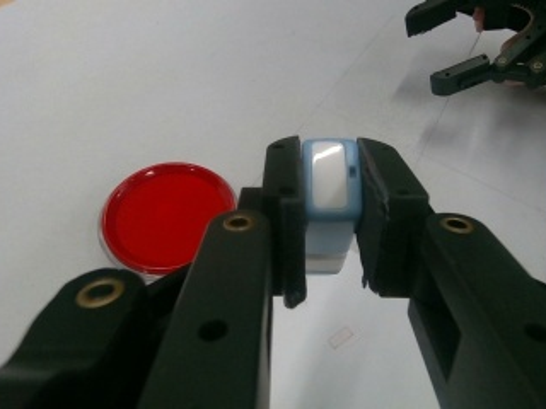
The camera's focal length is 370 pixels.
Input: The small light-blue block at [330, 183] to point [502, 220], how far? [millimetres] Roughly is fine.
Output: approx. 208 mm
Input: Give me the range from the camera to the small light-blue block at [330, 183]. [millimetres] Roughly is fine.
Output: approx. 103 mm
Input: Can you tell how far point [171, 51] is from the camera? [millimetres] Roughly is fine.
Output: approx. 328 mm
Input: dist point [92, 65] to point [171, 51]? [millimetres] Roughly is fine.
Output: approx. 63 mm
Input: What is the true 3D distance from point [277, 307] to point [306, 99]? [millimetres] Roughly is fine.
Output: approx. 178 mm
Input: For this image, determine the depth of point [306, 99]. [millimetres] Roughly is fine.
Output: approx. 307 mm
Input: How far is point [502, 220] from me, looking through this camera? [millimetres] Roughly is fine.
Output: approx. 250 mm
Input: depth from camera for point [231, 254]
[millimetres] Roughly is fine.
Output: approx. 71 mm
